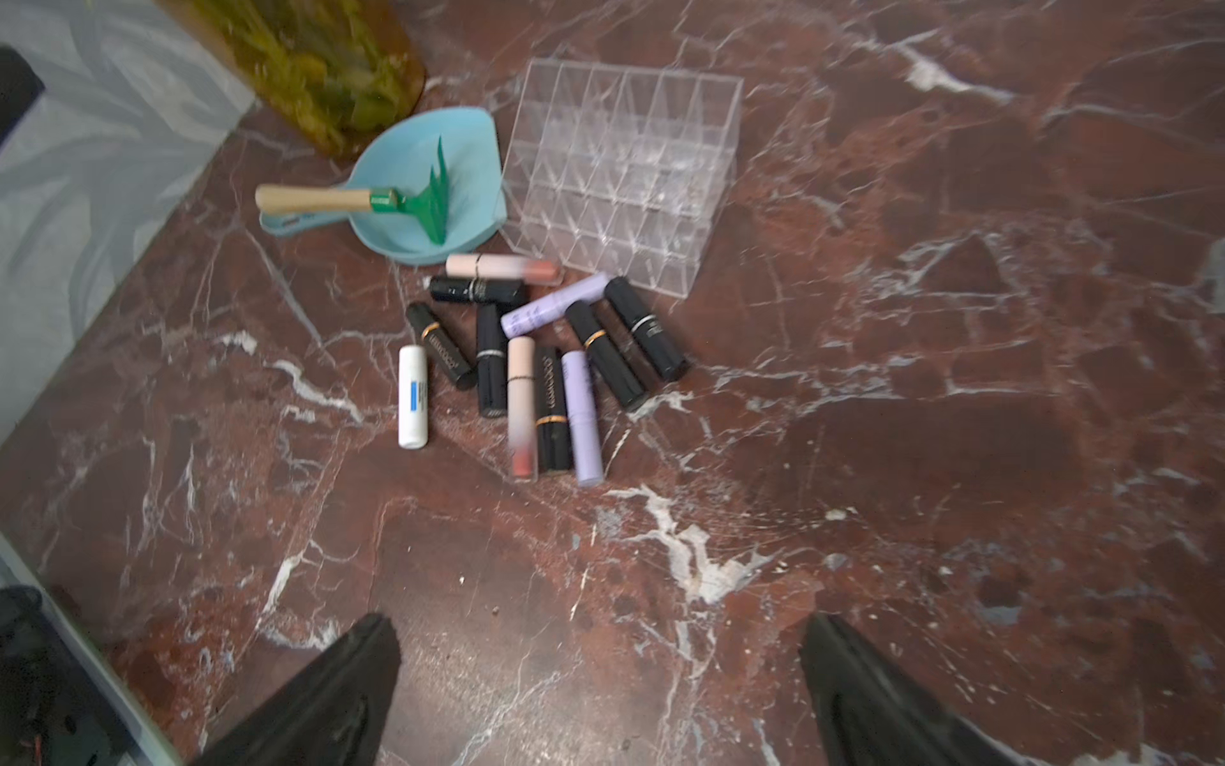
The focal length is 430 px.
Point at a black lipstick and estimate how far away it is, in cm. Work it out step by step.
Position in the image: (619, 376)
Opposite edges: (571, 304), (638, 405)
Apparent span = √((638 - 571)² + (405 - 304)²) = 121 px
Physical span ≈ 8.2 cm
Depth = focal length × physical span / apparent span = 430 × 8.2 / 121 = 29.1 cm
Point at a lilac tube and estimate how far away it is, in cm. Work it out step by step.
Position in the image: (546, 309)
Opposite edges: (503, 329), (608, 282)
Apparent span = √((608 - 503)² + (329 - 282)²) = 115 px
Physical span ≈ 8.0 cm
Depth = focal length × physical span / apparent span = 430 × 8.0 / 115 = 29.9 cm
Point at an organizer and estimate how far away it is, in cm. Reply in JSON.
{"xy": [619, 168], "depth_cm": 30.3}
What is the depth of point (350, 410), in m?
0.336
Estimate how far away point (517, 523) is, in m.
0.276
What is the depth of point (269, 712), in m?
0.067
